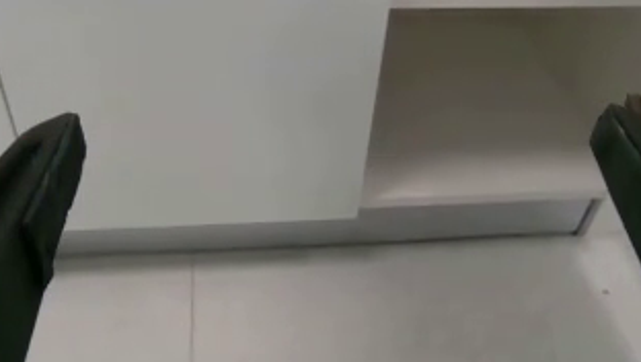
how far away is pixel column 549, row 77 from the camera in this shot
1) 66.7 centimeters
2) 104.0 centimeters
2
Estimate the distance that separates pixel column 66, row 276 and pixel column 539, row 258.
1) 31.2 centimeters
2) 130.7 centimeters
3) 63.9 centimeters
3
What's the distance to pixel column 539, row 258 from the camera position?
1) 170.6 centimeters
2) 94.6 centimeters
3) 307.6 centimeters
2
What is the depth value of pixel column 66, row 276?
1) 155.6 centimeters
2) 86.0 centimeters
2
